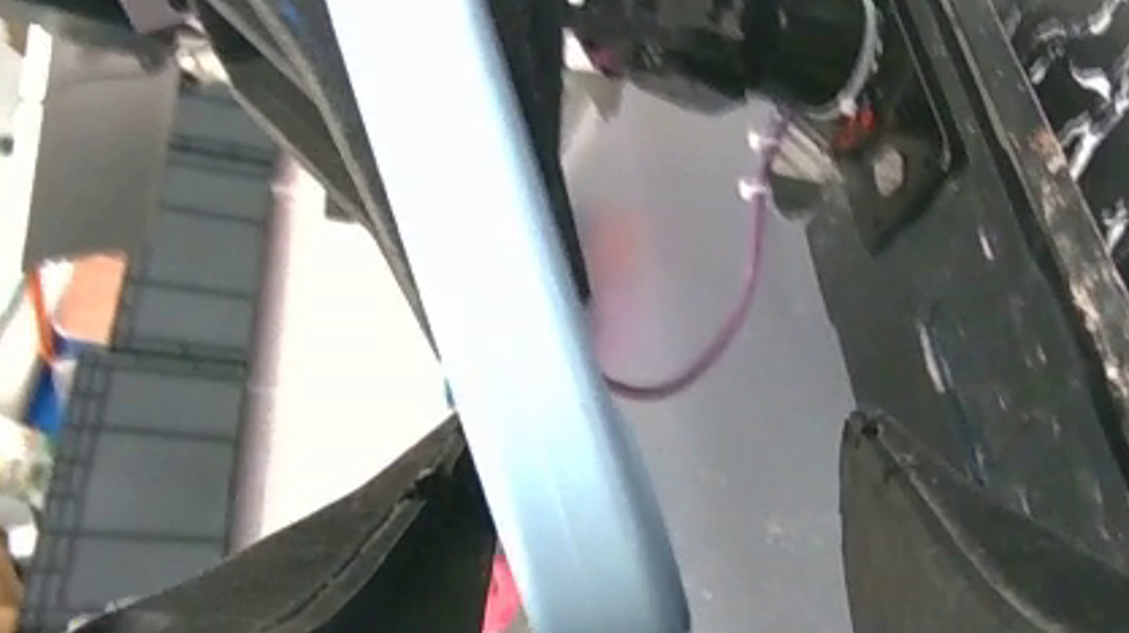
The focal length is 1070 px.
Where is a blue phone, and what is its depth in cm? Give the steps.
Position in the image: (561, 474)
Opposite edges: (435, 340), (576, 292)
Size in the image = √((576 - 435)² + (340 - 292)²) = 149 px
True size ≈ 1.2 cm
Depth = focal length × true size / size in the image = 1070 × 1.2 / 149 = 8.6 cm
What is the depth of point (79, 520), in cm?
207.4
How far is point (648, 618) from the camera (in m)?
0.085
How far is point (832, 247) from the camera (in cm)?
52.5
